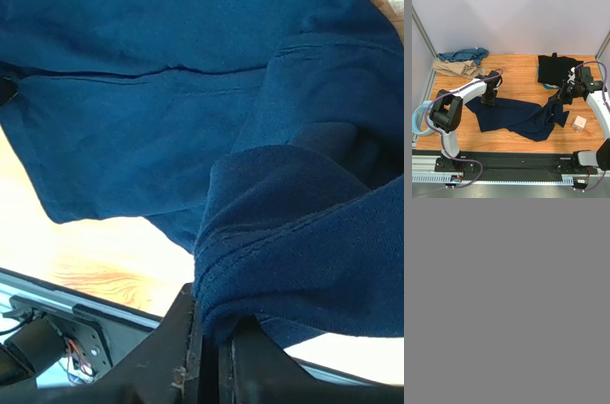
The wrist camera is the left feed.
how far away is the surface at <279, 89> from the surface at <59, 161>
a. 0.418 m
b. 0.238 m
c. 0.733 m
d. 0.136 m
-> b.
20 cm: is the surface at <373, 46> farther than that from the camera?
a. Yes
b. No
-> a.
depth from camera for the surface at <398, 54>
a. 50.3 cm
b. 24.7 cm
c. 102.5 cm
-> b.
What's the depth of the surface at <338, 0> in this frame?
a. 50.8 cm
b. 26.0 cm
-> b.
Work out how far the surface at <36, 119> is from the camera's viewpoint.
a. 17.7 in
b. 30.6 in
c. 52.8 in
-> a.
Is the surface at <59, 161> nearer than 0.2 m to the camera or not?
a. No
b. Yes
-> a.
